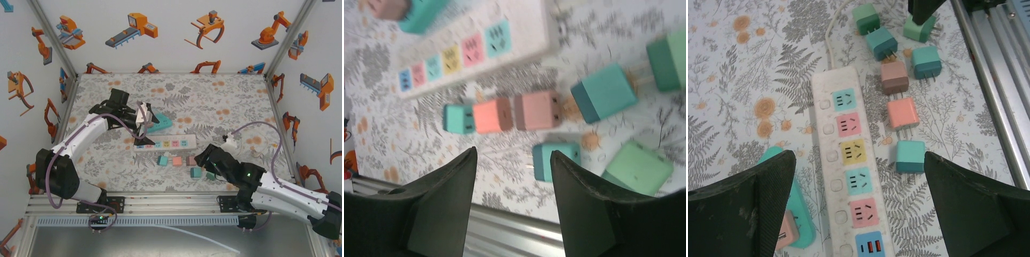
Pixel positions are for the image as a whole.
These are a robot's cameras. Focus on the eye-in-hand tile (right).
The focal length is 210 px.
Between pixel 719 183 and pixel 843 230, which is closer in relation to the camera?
pixel 719 183

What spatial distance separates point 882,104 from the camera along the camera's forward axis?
352 mm

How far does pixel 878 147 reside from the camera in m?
0.332

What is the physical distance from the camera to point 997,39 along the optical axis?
366 mm

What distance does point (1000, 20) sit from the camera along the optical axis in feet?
1.217

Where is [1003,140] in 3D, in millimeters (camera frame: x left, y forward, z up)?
(-220, 313, -18)

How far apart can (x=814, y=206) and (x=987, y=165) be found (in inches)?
10.34

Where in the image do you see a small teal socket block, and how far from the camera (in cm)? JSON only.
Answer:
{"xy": [804, 227], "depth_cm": 28.0}

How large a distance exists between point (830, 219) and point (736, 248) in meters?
0.213

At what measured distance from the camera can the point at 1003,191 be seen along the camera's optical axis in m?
0.076

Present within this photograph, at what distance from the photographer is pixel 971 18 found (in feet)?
1.260

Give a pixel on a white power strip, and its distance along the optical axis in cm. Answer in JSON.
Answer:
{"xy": [827, 177], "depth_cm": 29.7}

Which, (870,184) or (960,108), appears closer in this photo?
(870,184)

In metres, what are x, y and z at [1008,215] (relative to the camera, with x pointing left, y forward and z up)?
(-0.046, 0.063, -0.026)

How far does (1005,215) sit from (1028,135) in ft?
1.059

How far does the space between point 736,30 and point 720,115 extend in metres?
0.193

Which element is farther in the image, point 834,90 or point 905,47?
point 905,47

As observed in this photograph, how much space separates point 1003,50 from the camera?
14.02 inches

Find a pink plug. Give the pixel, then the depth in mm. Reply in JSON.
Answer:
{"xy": [786, 231], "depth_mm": 237}

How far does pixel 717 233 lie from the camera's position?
0.070 meters
